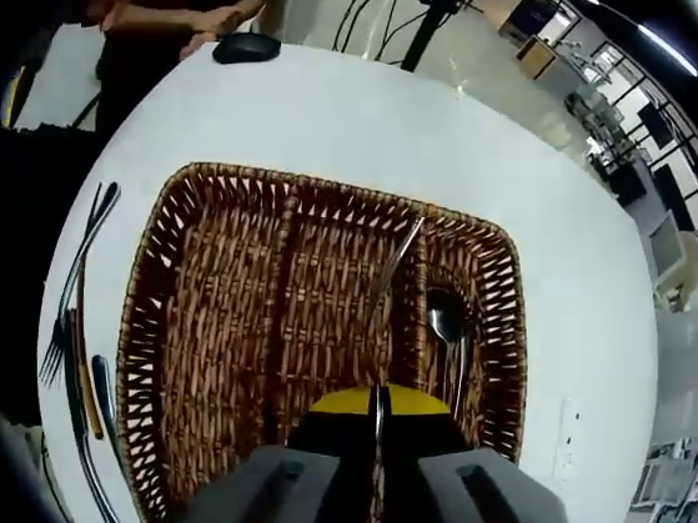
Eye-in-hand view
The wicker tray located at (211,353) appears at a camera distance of 6.0 inches.
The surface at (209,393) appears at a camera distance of 5.5 inches.
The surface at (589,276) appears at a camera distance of 10.5 inches.
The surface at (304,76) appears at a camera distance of 10.6 inches.
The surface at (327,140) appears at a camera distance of 9.3 inches.
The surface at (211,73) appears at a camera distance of 9.7 inches.
